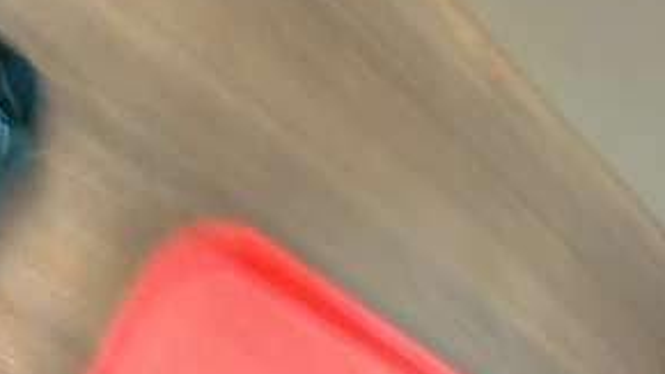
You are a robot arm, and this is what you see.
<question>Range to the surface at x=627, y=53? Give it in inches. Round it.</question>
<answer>20in</answer>
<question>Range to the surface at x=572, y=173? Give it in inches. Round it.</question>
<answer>23in</answer>
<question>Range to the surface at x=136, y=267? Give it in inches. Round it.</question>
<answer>14in</answer>
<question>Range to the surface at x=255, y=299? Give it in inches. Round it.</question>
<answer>15in</answer>
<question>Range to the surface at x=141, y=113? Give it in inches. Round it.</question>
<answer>14in</answer>
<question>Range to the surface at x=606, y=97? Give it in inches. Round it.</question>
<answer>22in</answer>
